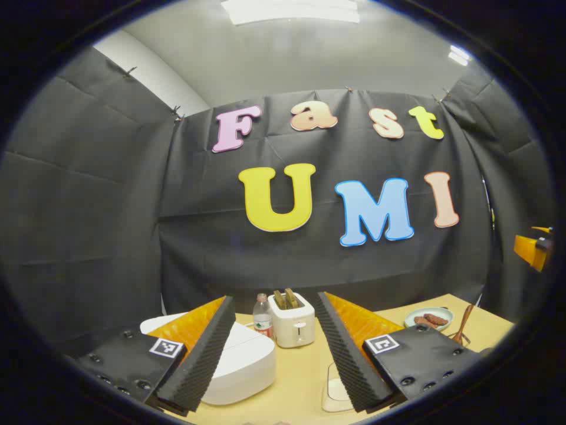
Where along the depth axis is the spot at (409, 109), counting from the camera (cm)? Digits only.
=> 81.6
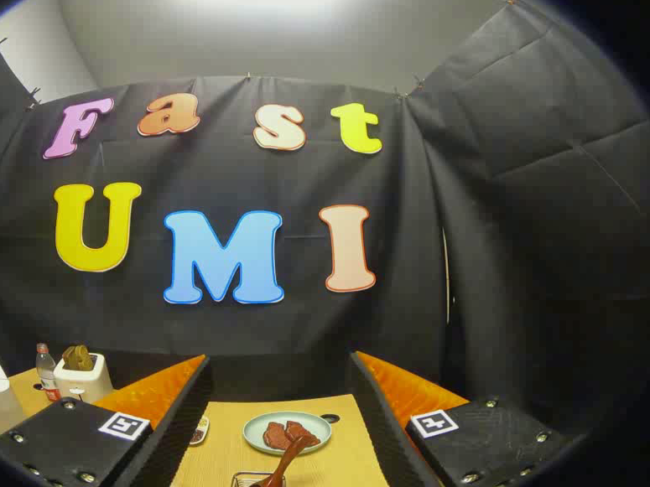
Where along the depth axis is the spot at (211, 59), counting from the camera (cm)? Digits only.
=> 154.1
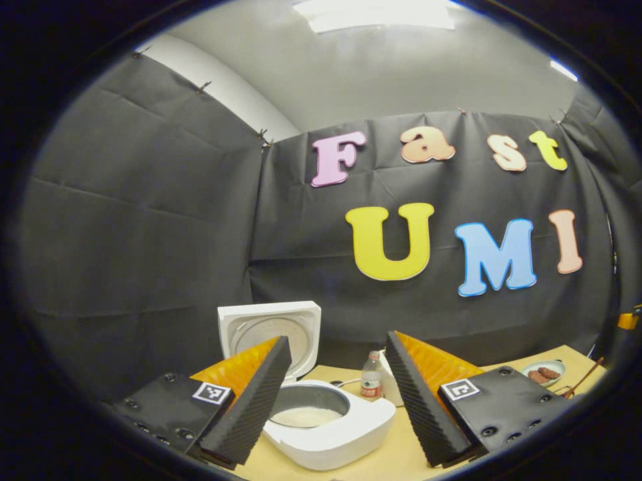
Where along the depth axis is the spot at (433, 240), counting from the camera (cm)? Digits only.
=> 73.7
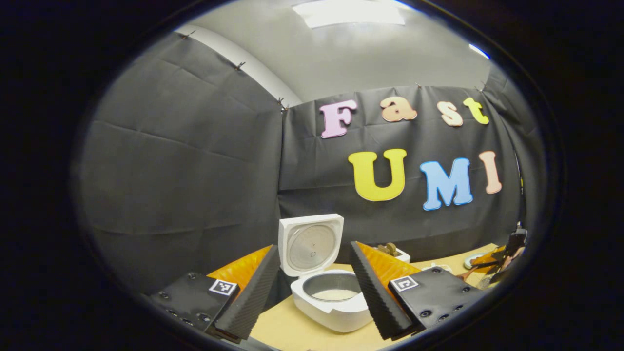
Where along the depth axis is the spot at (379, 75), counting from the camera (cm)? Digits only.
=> 178.5
